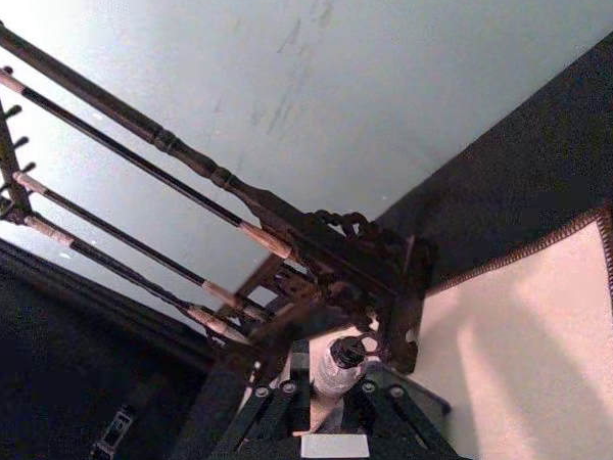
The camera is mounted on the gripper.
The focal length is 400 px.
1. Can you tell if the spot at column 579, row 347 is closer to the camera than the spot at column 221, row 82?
Yes
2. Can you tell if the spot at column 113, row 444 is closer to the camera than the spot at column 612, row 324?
No
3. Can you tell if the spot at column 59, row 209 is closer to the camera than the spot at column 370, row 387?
No
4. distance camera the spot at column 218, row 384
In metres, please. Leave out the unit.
0.80
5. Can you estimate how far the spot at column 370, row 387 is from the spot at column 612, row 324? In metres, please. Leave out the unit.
0.10
